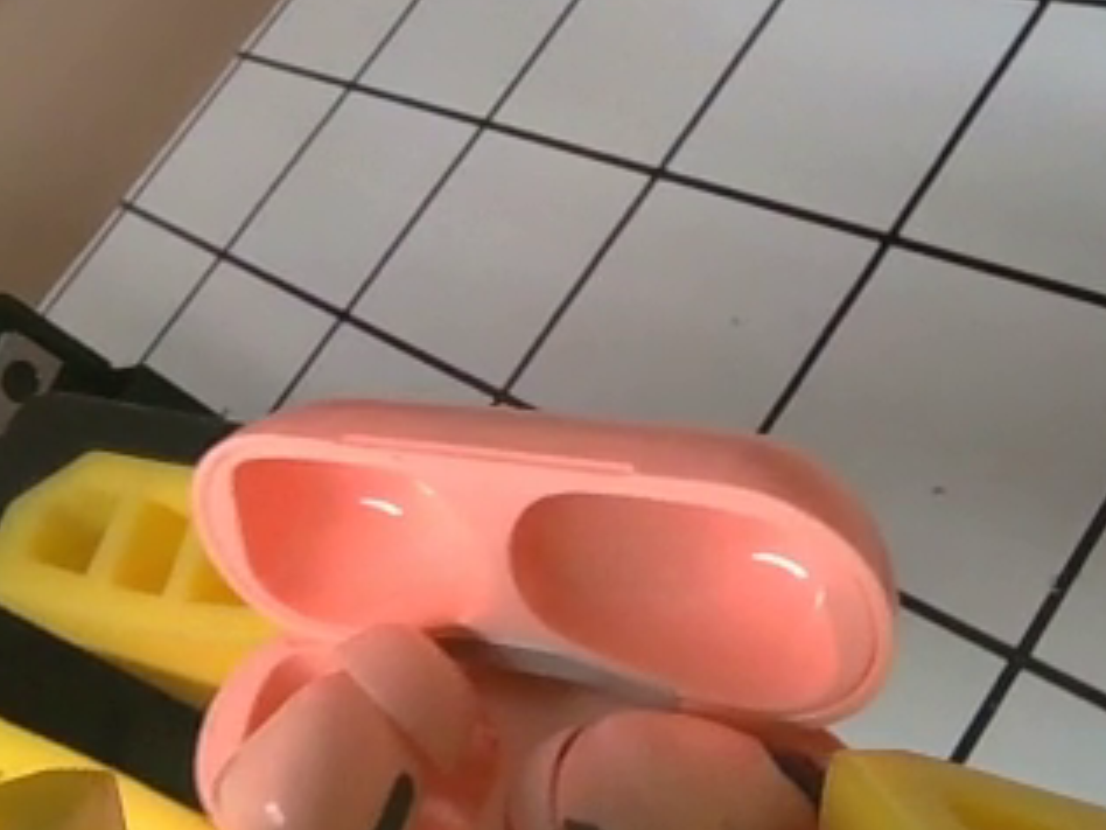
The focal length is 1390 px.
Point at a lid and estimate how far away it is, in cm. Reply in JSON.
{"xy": [698, 569], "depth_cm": 10.4}
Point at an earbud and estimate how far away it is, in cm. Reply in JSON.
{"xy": [642, 807], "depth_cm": 9.9}
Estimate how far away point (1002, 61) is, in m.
0.44
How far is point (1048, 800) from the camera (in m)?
0.08
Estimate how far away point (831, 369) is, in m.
0.42
